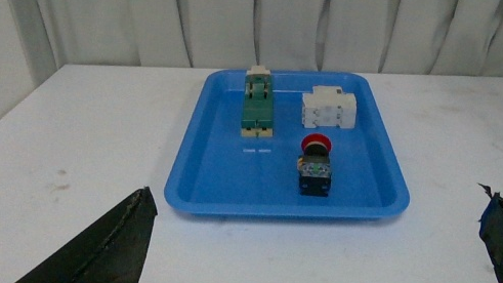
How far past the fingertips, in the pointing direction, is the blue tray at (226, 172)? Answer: ~32.2 centimeters
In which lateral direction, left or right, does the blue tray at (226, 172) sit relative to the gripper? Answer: left
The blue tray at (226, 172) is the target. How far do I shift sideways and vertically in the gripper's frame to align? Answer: left by 7.1 centimeters / down by 25.6 centimeters
